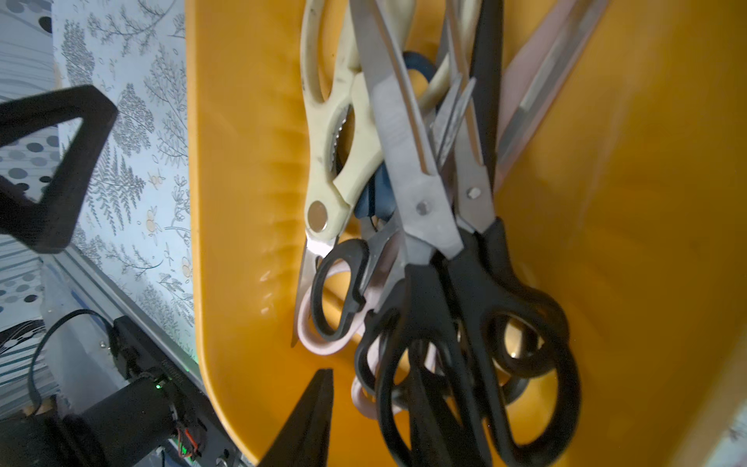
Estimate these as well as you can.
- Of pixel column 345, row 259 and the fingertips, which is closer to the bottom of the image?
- the fingertips
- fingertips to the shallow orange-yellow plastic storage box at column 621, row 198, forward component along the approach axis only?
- about 2.6 cm
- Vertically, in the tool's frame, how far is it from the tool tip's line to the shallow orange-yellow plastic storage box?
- up by 5.7 cm
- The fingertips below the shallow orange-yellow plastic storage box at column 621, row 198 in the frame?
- yes
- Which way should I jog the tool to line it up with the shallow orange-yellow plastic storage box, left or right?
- right
